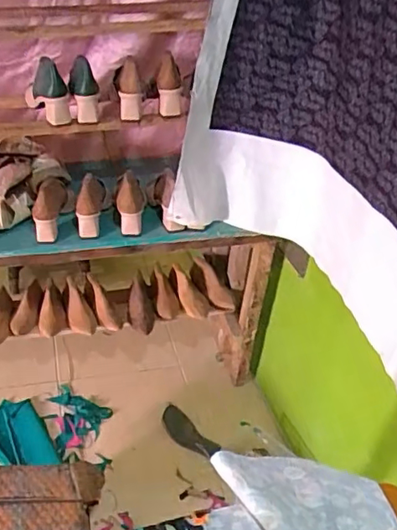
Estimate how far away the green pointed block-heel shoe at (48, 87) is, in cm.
120.8
